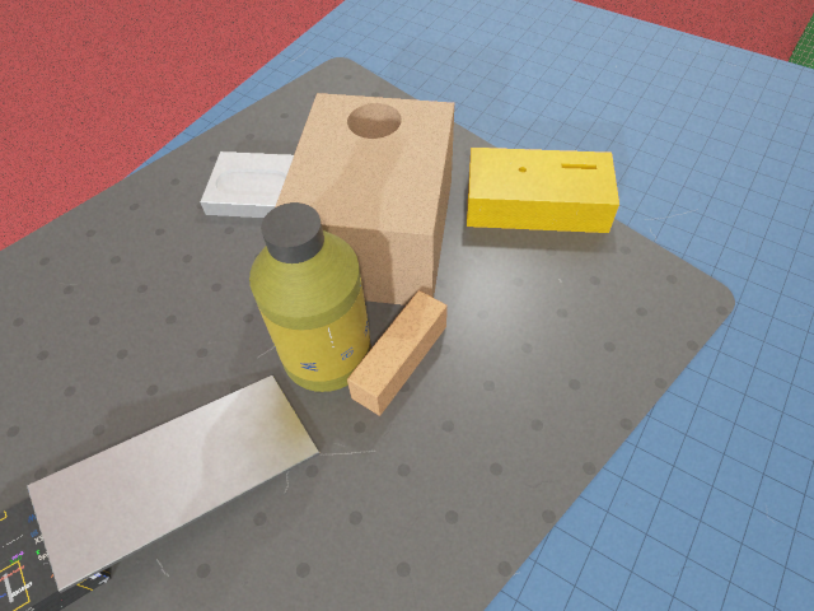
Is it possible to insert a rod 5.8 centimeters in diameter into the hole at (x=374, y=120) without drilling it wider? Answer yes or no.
No.
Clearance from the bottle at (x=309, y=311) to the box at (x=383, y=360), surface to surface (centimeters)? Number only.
0.5
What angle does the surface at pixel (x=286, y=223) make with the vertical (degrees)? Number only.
90
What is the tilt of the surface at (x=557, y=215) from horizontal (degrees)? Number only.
90
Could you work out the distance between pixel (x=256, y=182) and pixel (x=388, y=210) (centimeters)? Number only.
16.3
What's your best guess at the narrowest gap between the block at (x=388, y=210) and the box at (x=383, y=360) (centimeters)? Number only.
0.5
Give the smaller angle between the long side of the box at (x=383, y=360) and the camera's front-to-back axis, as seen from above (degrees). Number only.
37
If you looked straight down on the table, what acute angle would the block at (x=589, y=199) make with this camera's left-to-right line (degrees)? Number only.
5
